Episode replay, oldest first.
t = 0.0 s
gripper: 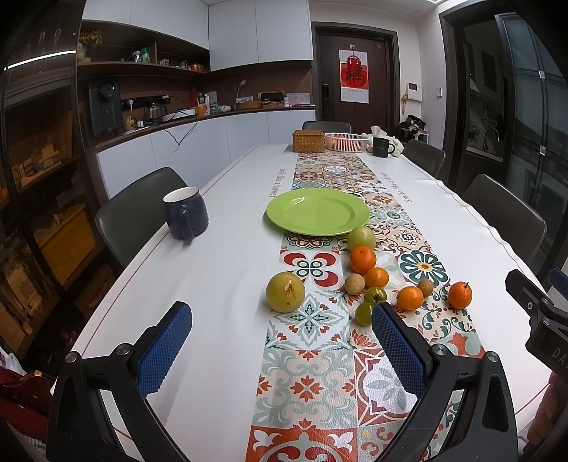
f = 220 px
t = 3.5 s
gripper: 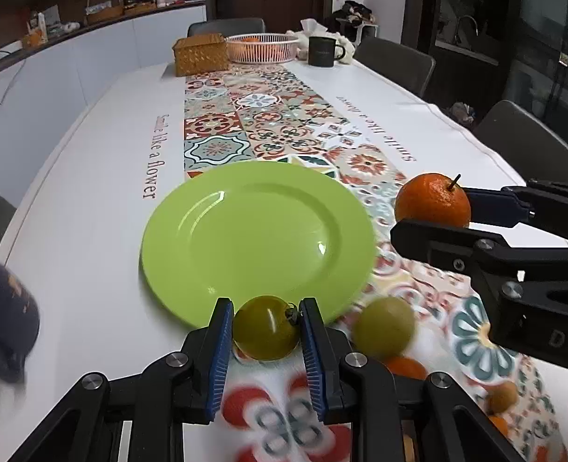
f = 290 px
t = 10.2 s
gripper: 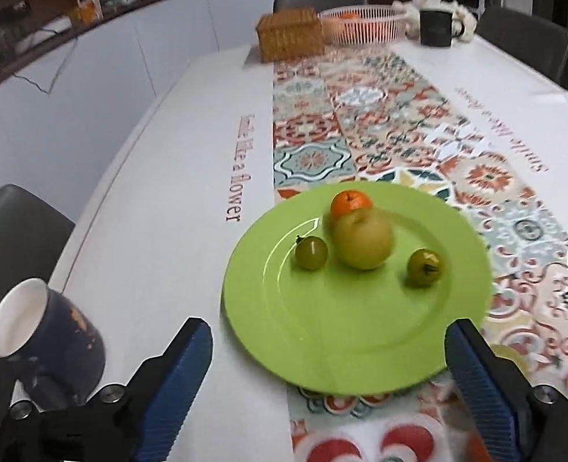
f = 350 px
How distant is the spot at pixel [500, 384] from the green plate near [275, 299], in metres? About 0.223 metres
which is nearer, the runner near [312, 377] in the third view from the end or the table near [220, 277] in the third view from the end The runner
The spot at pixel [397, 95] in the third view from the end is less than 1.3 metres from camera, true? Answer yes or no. No
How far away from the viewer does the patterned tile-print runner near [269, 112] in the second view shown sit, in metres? About 0.503 metres
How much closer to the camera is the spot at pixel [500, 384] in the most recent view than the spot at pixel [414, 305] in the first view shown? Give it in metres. 0.160 metres
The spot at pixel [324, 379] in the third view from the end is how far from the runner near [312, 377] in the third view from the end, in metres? About 0.012 metres
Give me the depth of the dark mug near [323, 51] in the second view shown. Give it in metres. About 0.755 metres
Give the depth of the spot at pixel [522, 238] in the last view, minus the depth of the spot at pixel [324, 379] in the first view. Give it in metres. 0.094 metres
